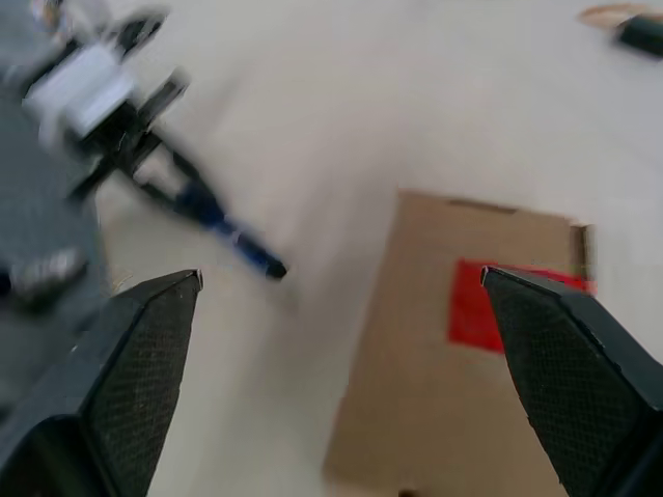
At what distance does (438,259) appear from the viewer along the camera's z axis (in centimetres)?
19.3

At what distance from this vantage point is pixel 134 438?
0.064 metres

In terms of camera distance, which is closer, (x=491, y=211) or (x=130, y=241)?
(x=491, y=211)

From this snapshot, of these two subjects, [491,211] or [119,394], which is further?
[491,211]

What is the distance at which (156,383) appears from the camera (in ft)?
0.237

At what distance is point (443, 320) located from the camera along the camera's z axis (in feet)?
0.566

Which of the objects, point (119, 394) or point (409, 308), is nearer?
point (119, 394)

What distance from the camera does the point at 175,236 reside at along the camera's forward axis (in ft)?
0.899

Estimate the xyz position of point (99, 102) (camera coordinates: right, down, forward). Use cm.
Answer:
(-11.8, -7.5, 20.6)

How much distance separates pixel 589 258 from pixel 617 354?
5.91 inches

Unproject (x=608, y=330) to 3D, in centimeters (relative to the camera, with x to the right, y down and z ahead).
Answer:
(4.4, 1.3, 6.6)

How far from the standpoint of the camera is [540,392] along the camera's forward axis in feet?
0.253

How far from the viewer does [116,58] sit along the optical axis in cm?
21.2

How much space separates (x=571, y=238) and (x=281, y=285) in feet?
0.516

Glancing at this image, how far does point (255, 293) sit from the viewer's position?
0.249 metres

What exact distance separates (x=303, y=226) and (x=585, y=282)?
0.164 meters

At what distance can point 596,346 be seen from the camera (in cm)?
6.4

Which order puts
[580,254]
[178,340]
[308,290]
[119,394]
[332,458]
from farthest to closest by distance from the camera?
[308,290] > [580,254] > [332,458] > [178,340] > [119,394]

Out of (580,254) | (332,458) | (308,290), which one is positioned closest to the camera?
(332,458)

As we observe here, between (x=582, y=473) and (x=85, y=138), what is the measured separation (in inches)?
9.89

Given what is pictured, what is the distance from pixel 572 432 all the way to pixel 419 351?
0.097 m

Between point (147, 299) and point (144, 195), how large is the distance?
0.729 ft

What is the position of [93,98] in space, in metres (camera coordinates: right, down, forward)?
(-0.120, -0.076, 0.205)
